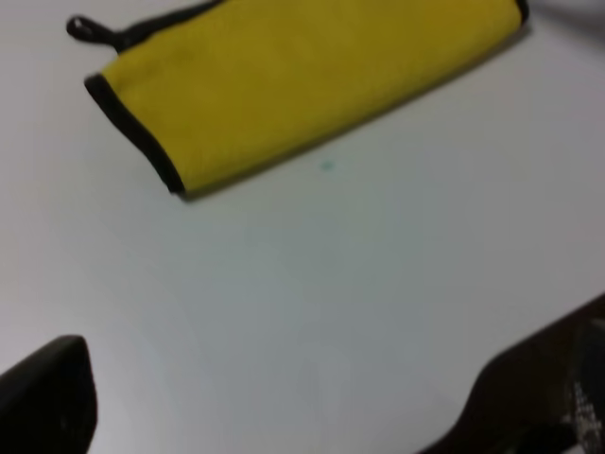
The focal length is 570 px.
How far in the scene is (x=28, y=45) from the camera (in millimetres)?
444

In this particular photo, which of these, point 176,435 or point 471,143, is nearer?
point 176,435

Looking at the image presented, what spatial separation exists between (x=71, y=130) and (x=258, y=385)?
22.4cm

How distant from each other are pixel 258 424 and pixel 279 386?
2.2 centimetres

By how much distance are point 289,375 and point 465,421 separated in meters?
0.094

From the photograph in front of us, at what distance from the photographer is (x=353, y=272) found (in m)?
0.343

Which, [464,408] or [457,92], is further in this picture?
[457,92]

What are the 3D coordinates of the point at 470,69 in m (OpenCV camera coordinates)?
(0.125, -0.113, 0.427)

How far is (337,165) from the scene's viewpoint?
385 mm

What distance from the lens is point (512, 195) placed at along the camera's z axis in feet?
1.211

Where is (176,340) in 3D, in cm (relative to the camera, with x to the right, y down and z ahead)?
(-7.0, 6.6, 32.3)

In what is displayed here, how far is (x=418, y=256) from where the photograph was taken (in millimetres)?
348

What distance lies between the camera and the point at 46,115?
16.10 inches

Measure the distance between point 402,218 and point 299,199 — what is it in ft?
0.219

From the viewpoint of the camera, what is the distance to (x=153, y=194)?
14.75 inches

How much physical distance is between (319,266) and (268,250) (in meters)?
0.033

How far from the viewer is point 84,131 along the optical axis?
0.402 metres

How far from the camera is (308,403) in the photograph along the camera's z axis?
0.999 feet

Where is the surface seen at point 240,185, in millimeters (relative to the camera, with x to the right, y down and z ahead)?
(-40, -25, 378)

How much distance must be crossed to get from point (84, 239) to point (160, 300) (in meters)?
0.066
